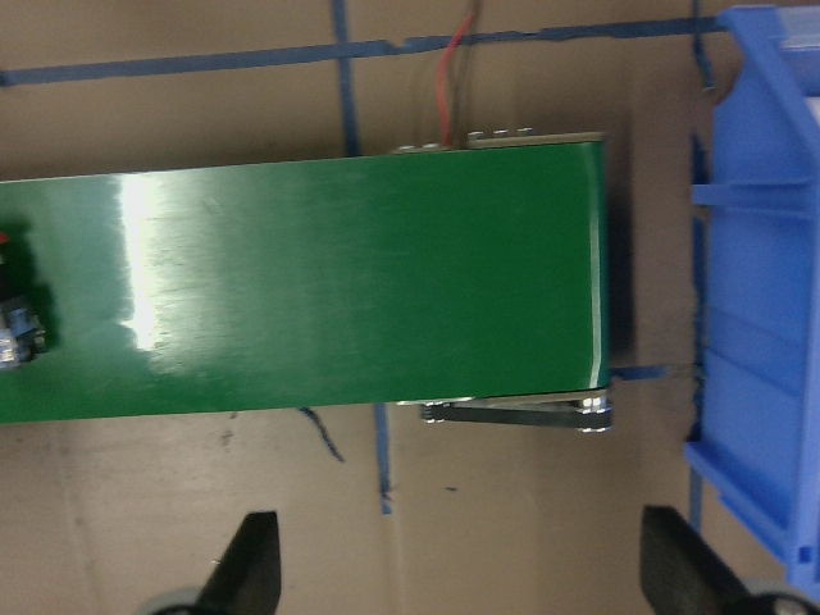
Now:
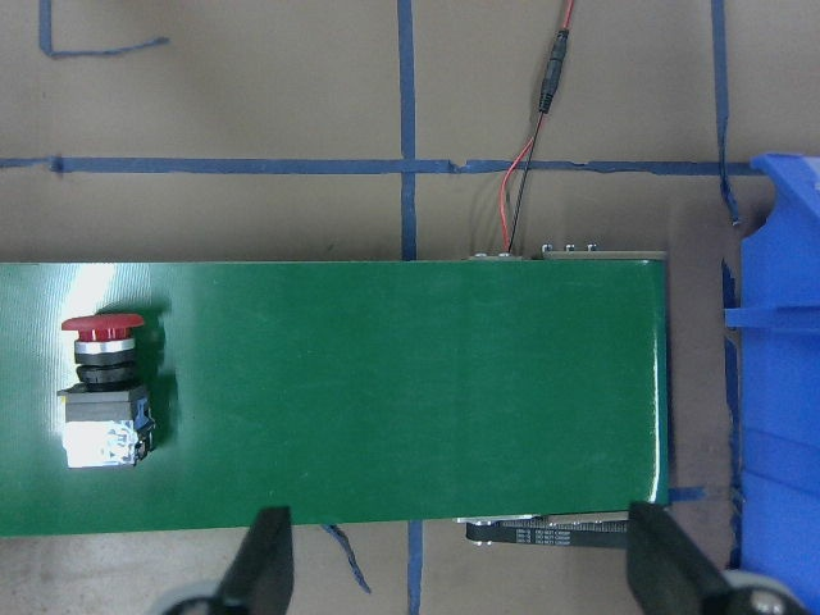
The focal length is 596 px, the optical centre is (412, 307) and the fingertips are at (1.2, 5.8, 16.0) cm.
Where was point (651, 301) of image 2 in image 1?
[589, 188]
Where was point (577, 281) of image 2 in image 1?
[506, 170]
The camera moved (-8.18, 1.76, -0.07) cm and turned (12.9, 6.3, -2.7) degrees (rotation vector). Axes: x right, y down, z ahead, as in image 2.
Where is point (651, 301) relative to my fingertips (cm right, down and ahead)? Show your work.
Same point in image 1: (589, 188)
Lens distortion: small
With the camera's turn undone = (589, 188) rotated by (-12.9, -6.3, 2.7) degrees = (519, 332)
Disparity in x = 519 - 651 = -132 px
Pixels from centre = 519 - 412 = 107 px
Depth = (focal length × move right - pixels from centre × move ahead) / disparity = (596 × (-8.18) - 107 × (-0.07)) / (-132) = (-4875.28 - (-7.49)) / (-132) = -4867.79 / (-132) = 36.9 cm
Right of the camera = (x - centre x) × depth / focal length = (651 - 412) × 36.9 / 596 = 14.8 cm
Down from the camera = (y - centre y) × depth / focal length = (301 - 307) × 36.9 / 596 = -0.4 cm
Offset = (right, down, depth) - fingertips = (14.8, -0.4, 36.9) - (1.2, 5.8, 16.0) = (13.6, -6.2, 20.9) cm
Between the fingers? no
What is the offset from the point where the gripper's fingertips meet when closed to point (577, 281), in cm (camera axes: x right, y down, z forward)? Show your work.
Same point in image 1: (506, 170)
Lens distortion: small
With the camera's turn undone = (506, 170) rotated by (-12.9, -6.3, 2.7) degrees = (441, 310)
Disparity in x = 441 - 577 = -136 px
Pixels from centre = 441 - 412 = 29 px
Depth = (focal length × move right - pixels from centre × move ahead) / disparity = (596 × (-8.18) - 29 × (-0.07)) / (-136) = (-4875.28 - (-2.03)) / (-136) = -4873.25 / (-136) = 35.8 cm
Right of the camera = (x - centre x) × depth / focal length = (577 - 412) × 35.8 / 596 = 9.9 cm
Down from the camera = (y - centre y) × depth / focal length = (281 - 307) × 35.8 / 596 = -1.6 cm
Offset = (right, down, depth) - fingertips = (9.9, -1.6, 35.8) - (1.2, 5.8, 16.0) = (8.7, -7.4, 19.8) cm
Between the fingers? no
